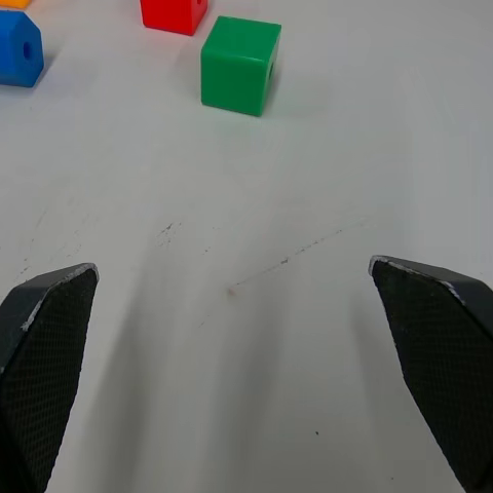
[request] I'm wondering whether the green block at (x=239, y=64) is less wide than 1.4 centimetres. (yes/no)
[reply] no
